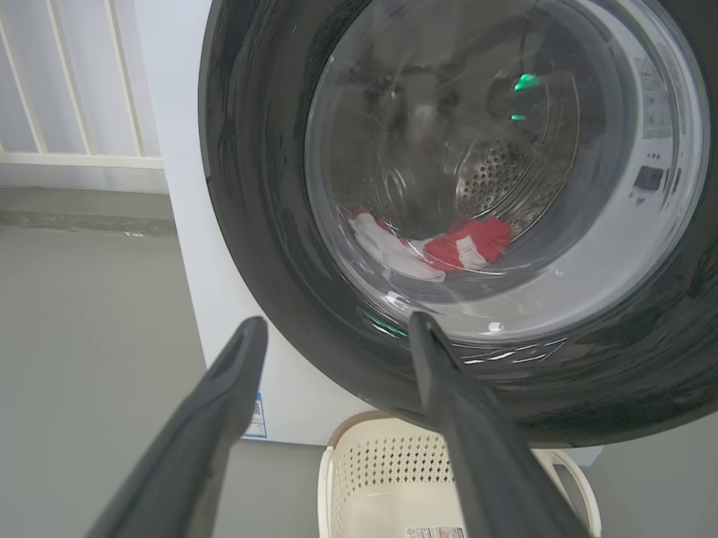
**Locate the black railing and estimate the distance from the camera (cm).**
not in view

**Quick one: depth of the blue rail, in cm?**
no blue rail visible

